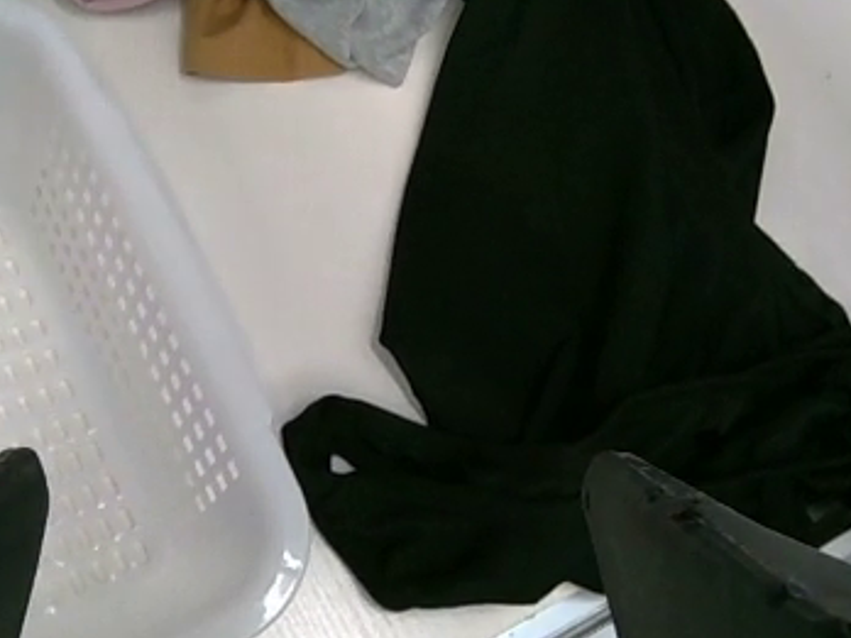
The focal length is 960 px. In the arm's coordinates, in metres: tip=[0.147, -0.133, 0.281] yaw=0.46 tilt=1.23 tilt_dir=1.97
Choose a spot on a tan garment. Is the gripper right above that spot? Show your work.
Tan garment: at (238, 37)
Where the gripper would land: (228, 599)
Gap right in the image: about -0.002 m
Gap up in the image: about 0.290 m
Image right, in the arm's axes = (cos(yaw), sin(yaw)) = (cos(0.46), sin(0.46)) = (0.896, 0.444)
Image up, in the arm's axes = (-sin(yaw), cos(yaw)) = (-0.444, 0.896)
Move = gap right * image right + gap up * image up = -0.002 * (0.896, 0.444) + 0.290 * (-0.444, 0.896) = (-0.131, 0.259) m
Goal = tip + move = (0.147, -0.133) + (-0.131, 0.259) = (0.016, 0.126) m
Distance to move = sqrt((-0.131)^2 + 0.259^2) = 0.290 m
Lined up (within 0.02 m)? 0.290 >= 0.02, so no
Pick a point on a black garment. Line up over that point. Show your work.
Black garment: at (590, 294)
Where the gripper would land: (228, 599)
Gap right in the image: about 0.179 m
Gap up in the image: about 0.163 m
Image right, in the arm's axes = (cos(yaw), sin(yaw)) = (cos(0.46), sin(0.46)) = (0.896, 0.444)
Image up, in the arm's axes = (-sin(yaw), cos(yaw)) = (-0.444, 0.896)
Move = gap right * image right + gap up * image up = 0.179 * (0.896, 0.444) + 0.163 * (-0.444, 0.896) = (0.088, 0.226) m
Goal = tip + move = (0.147, -0.133) + (0.088, 0.226) = (0.235, 0.093) m
Distance to move = sqrt(0.088^2 + 0.226^2) = 0.243 m
Already lined up (within 0.02 m)? 0.243 >= 0.02, so no
